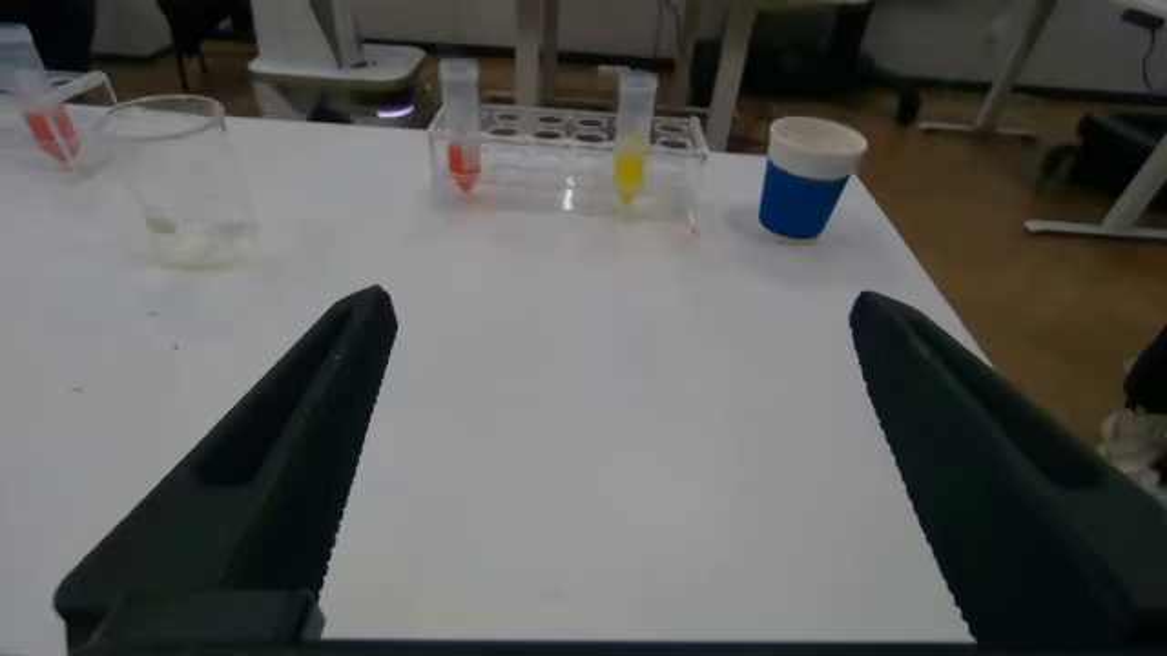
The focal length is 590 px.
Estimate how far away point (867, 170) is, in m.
2.390
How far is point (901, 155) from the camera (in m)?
2.524
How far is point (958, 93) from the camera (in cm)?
324.8
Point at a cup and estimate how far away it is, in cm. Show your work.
Pixel: (815, 146)
Edge pixels: (805, 238), (821, 118)
Apparent size = √((821 − 805)² + (238 − 118)²) = 121 px
True size ≈ 10.2 cm
Depth = focal length × true size ÷ apparent size = 590 × 10.2 ÷ 121 = 49.7 cm
